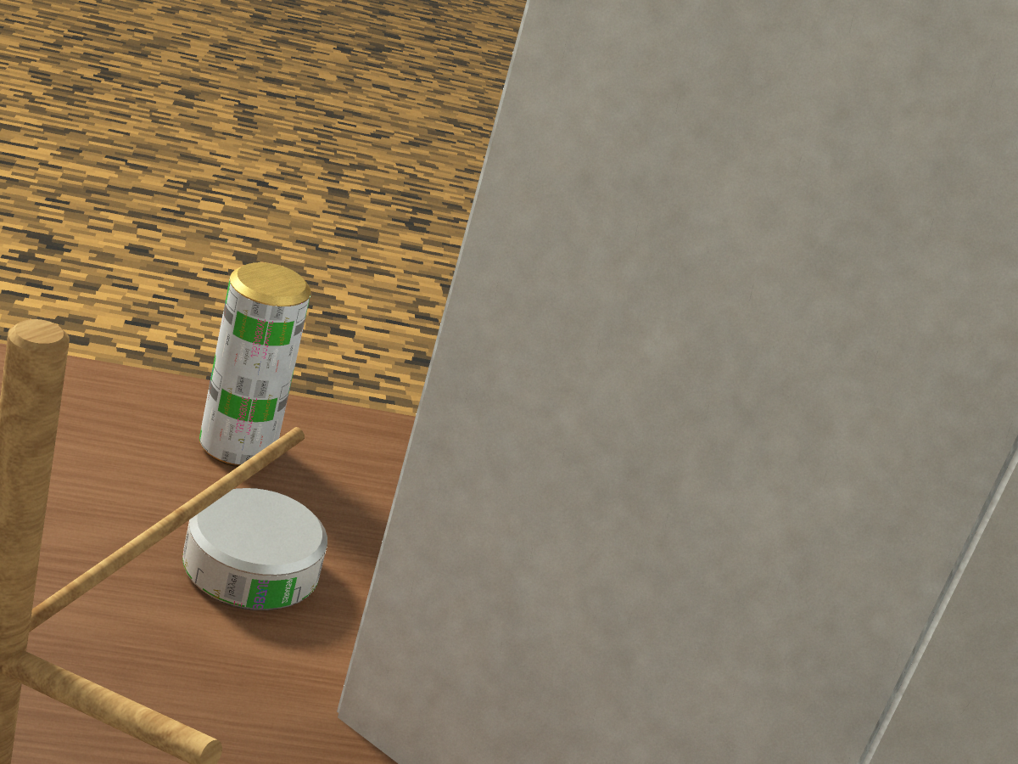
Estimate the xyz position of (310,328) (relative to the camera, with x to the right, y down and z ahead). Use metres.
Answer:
(-0.373, -0.099, 3.008)

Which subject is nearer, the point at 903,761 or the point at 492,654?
the point at 903,761

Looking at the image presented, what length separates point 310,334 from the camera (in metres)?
2.993

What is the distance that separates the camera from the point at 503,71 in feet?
14.961

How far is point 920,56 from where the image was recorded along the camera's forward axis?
0.607m

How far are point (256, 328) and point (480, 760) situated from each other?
332 millimetres

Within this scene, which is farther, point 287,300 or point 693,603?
point 287,300

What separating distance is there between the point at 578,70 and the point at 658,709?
0.303m

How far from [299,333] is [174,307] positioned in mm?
1954

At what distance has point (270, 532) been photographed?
3.208ft

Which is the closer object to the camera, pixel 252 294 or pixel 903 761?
pixel 903 761

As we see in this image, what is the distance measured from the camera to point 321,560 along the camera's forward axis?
0.982 metres

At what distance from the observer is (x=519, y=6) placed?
5152mm

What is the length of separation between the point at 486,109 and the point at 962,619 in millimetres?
3705

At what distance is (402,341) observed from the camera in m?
3.057

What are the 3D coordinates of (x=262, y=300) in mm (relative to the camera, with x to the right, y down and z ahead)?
(-157, -52, 1023)

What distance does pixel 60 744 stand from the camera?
32.91 inches

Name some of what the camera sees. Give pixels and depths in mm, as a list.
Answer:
- can [255, 550]: 959 mm
